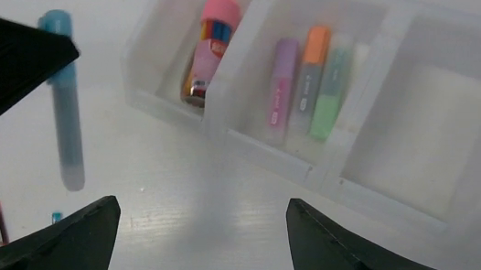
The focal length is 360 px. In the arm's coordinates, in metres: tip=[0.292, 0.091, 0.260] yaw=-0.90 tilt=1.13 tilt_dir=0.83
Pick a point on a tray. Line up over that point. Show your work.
Tray: at (280, 158)
Where the gripper would land: (285, 230)
Error right in the image ≈ 0.004 m
Error up in the image ≈ 0.066 m
Image right, in the arm's axes = (cos(yaw), sin(yaw)) = (cos(-0.90), sin(-0.90)) = (0.622, -0.783)
Image up, in the arm's axes = (-sin(yaw), cos(yaw)) = (0.783, 0.622)
Move = error right × image right + error up × image up = 0.004 × (0.622, -0.783) + 0.066 × (0.783, 0.622) = (0.054, 0.038) m
Goal = tip + move = (0.292, 0.091) + (0.054, 0.038) = (0.346, 0.129) m
Distance to move = √(0.054² + 0.038²) = 0.066 m
Lined up to begin with (within 0.02 m)? 0.066 ≥ 0.02, so no
